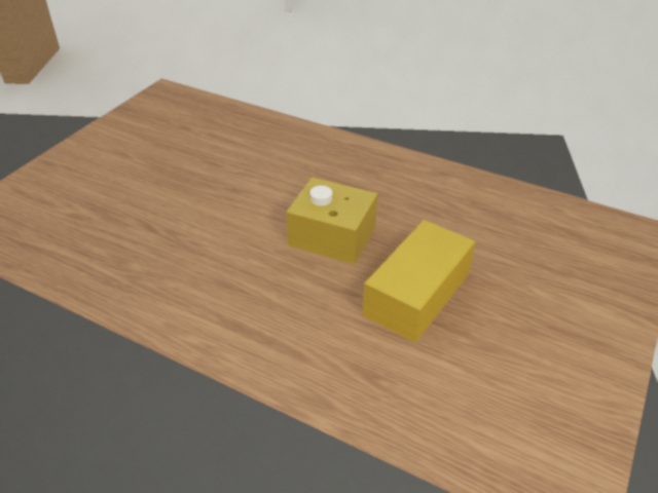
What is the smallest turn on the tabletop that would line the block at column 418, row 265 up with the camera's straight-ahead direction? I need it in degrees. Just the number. 35
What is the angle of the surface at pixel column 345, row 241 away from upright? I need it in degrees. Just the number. 0
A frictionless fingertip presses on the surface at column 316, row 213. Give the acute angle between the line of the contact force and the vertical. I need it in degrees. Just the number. 1
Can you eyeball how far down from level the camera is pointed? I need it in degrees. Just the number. 42
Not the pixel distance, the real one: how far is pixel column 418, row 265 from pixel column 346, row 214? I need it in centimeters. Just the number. 9
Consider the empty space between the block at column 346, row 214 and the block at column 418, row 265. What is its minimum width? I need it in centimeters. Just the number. 4
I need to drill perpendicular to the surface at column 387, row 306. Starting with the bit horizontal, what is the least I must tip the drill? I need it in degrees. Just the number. 0
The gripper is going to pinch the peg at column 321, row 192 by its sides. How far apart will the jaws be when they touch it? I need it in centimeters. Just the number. 2
